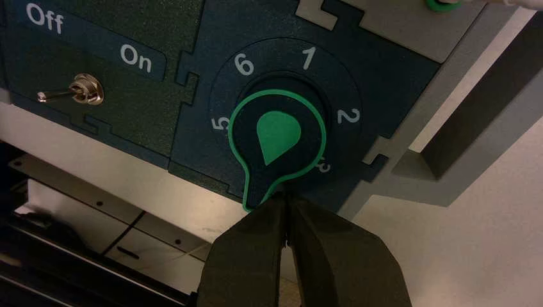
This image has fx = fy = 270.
The green teardrop knob at pixel column 276, row 141 sits 11.5 cm from the camera.
A grasp on the green teardrop knob at pixel column 276, row 141 requires a jaw opening of about 4.0 cm.
